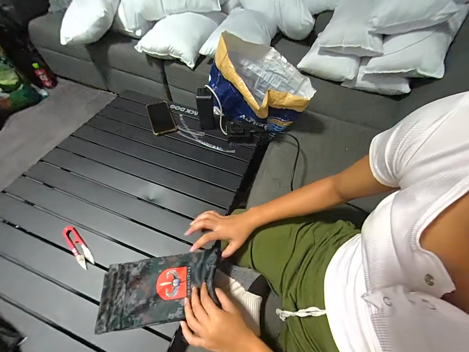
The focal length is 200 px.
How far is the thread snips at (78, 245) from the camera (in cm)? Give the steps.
Opposite edges: (63, 229), (87, 268)
Physical size across the view ≈ 10.8 cm
Size in the image = √((87 − 63)² + (268 − 229)²) = 46 px
Distance = focal length × physical size / size in the image = 200 × 10.8 / 46 = 47.0 cm
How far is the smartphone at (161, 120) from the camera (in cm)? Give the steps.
Opposite edges: (157, 102), (166, 134)
Physical size across the view ≈ 11.8 cm
Size in the image = √((166 − 157)² + (134 − 102)²) = 33 px
Distance = focal length × physical size / size in the image = 200 × 11.8 / 33 = 71.5 cm
